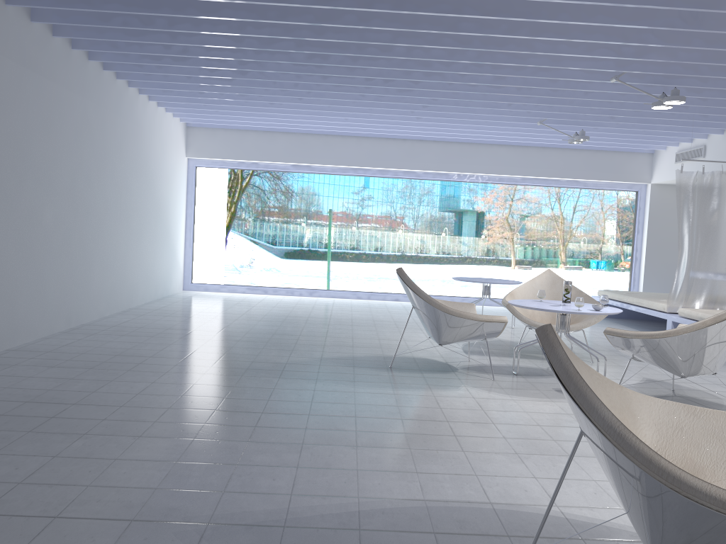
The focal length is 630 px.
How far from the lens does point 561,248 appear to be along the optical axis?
11.3 metres

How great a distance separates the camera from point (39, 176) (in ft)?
16.4

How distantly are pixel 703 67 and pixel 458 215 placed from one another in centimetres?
617

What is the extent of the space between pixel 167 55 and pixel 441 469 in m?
4.41

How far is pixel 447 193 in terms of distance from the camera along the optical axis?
36.8 ft

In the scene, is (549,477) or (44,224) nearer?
(549,477)

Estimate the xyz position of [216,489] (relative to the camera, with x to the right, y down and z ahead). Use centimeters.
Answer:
(-55, 82, 236)

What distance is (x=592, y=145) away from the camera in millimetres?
9079

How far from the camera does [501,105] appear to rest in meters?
6.93

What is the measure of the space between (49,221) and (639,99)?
18.4 feet

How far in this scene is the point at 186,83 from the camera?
21.3 feet

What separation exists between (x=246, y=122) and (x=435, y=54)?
14.5ft

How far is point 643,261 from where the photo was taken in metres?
9.62

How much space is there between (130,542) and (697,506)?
1.58 metres

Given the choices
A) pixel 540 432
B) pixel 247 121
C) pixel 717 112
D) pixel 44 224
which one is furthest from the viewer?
pixel 247 121

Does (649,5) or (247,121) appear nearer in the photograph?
(649,5)

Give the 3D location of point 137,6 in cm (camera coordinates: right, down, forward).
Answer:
(-158, -186, 440)

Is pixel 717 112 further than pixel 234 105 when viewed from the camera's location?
No

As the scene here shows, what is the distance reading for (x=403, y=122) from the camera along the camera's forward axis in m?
8.31

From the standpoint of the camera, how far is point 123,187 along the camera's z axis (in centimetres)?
683

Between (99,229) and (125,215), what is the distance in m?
0.74

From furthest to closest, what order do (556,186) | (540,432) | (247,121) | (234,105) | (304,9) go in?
(556,186) > (247,121) > (234,105) > (304,9) > (540,432)

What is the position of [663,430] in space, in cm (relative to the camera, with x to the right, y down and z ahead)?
(96, 51, 201)
